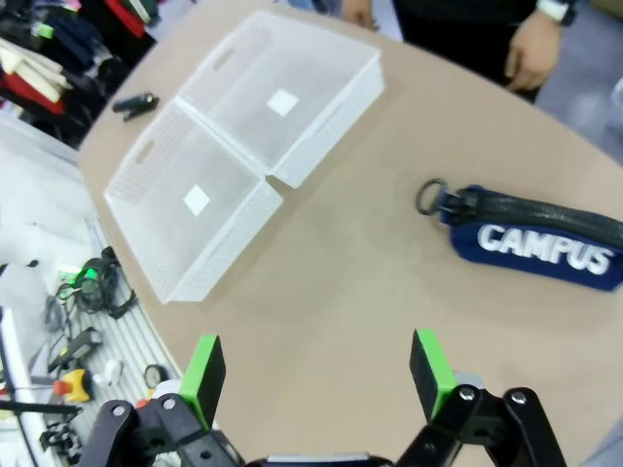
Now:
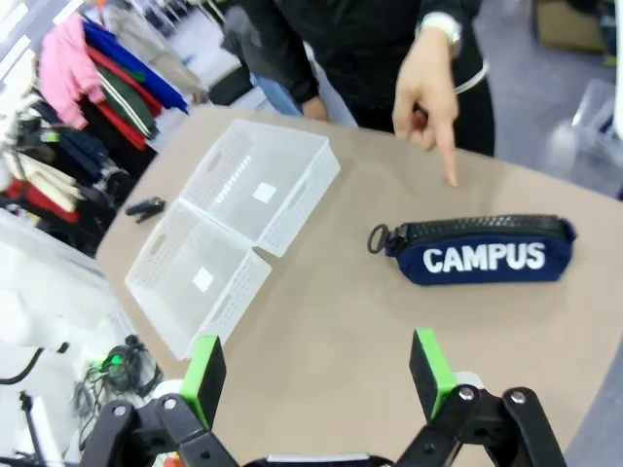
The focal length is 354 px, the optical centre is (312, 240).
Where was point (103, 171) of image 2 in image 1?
[95, 59]
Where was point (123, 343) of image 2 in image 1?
[99, 256]
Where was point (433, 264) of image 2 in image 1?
[489, 240]
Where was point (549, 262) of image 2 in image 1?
[611, 271]
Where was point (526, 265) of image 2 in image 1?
[586, 267]
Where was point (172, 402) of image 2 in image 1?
on the gripper
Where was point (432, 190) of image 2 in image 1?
[495, 145]
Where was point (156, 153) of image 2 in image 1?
[154, 41]
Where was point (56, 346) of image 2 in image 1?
[26, 262]
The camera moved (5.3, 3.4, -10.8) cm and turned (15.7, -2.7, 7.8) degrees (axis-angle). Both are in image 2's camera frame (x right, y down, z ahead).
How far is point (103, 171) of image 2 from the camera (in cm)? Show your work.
In image 1: (95, 59)
Lens distortion: too large to triangulate
Depth by eye ≈ 188.5 cm
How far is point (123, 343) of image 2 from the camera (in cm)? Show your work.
In image 1: (99, 256)
Lens distortion: too large to triangulate
Depth by eye ≈ 94.2 cm
